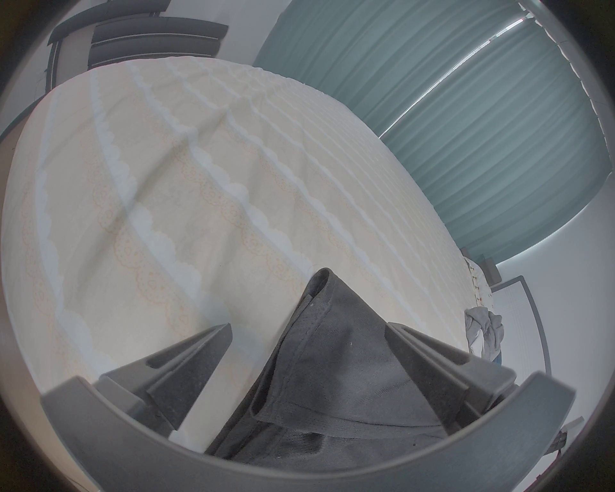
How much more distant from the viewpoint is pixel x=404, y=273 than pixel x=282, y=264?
~0.117 m

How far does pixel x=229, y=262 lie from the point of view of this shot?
~0.111 m

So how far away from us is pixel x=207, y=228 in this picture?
~0.111 m

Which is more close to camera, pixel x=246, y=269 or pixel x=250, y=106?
Pixel x=246, y=269

